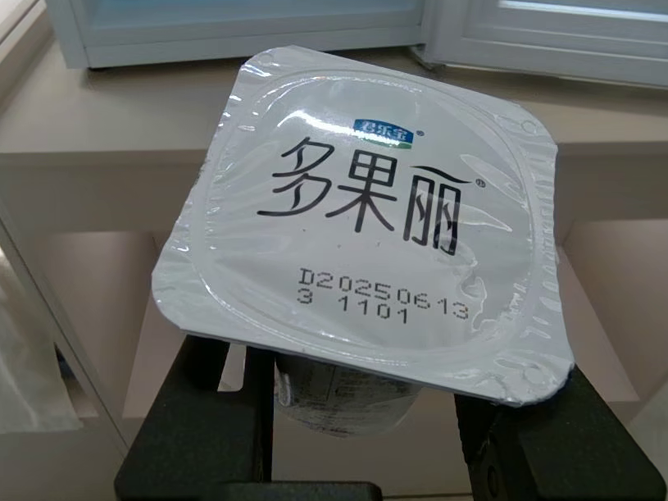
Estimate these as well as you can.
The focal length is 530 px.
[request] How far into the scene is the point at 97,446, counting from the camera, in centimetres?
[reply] Approximately 84.7 cm
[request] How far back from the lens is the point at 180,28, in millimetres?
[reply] Approximately 500 mm
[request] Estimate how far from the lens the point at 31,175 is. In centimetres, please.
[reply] Approximately 45.9 cm
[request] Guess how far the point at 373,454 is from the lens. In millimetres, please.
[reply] Approximately 931 mm
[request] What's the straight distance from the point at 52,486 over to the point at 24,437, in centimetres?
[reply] Approximately 20.5 cm
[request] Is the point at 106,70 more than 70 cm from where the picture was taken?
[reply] No
